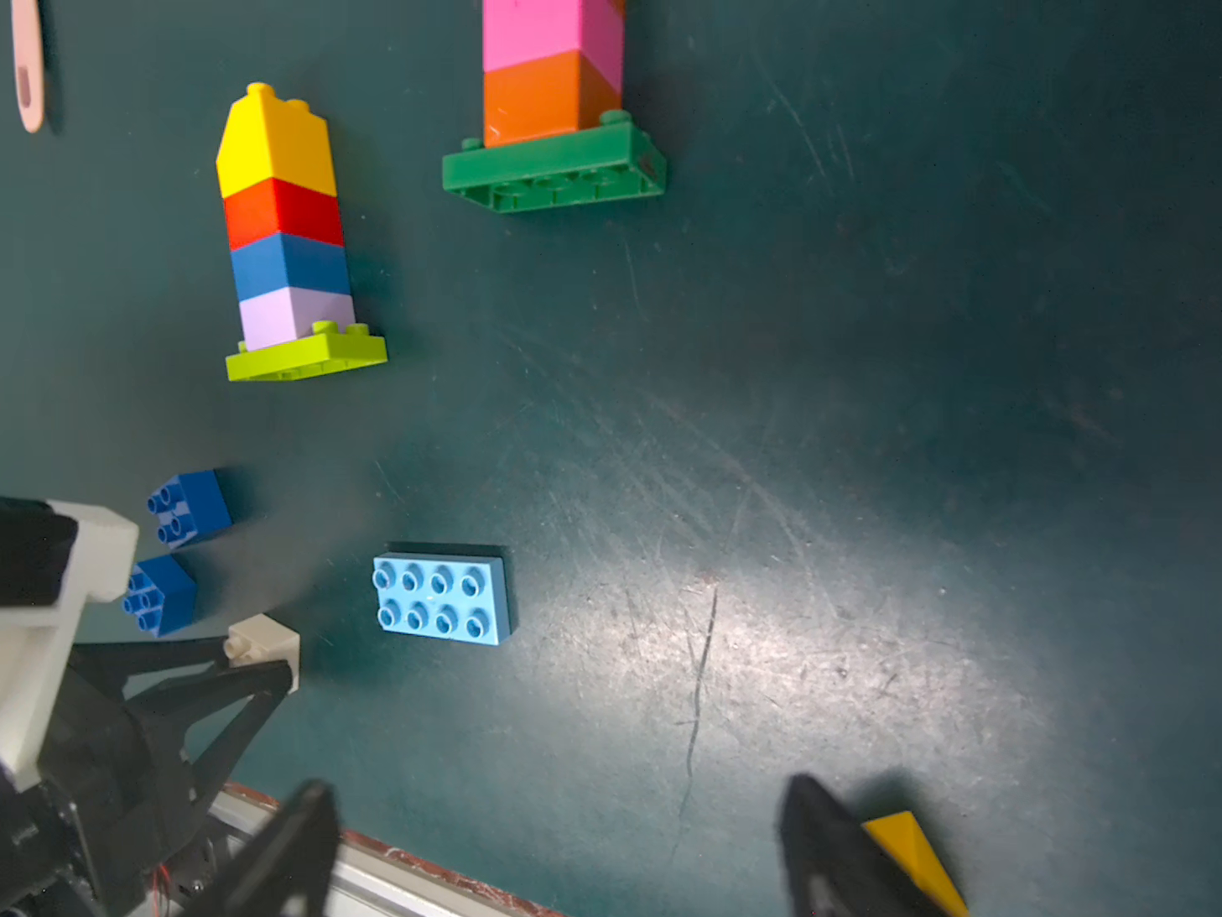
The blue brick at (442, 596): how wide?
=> 3.3 cm, roughly.
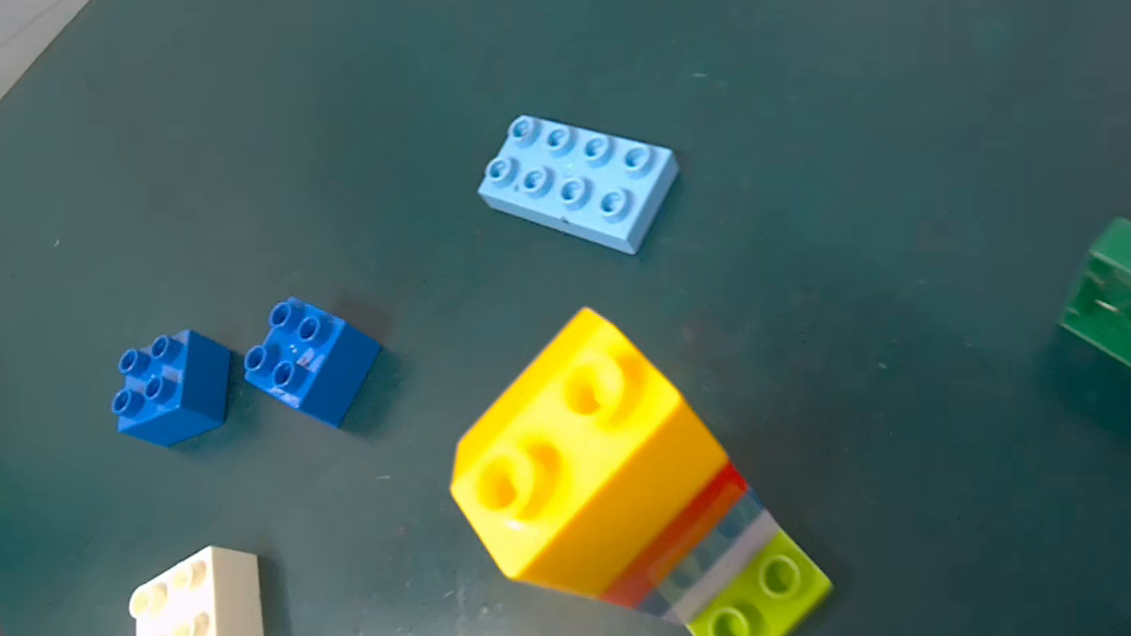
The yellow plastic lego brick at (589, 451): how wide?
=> 3.1 cm, roughly.
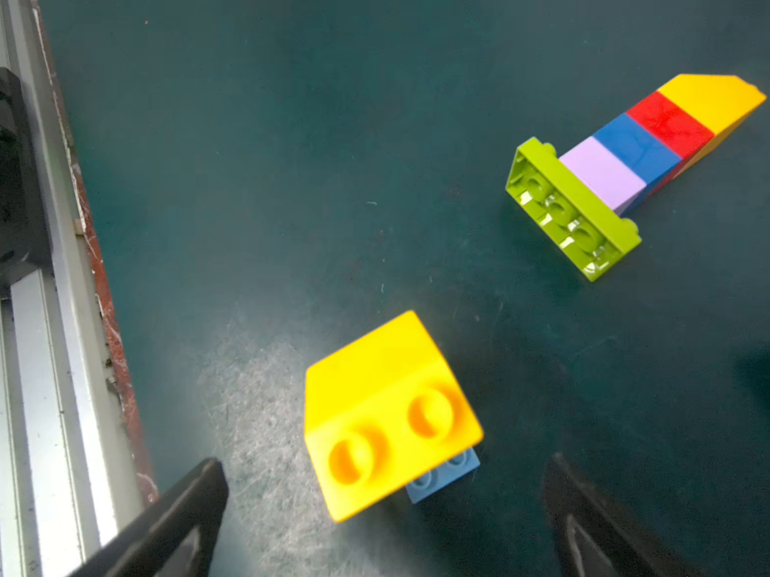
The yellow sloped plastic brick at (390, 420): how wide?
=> 4.2 cm, roughly.
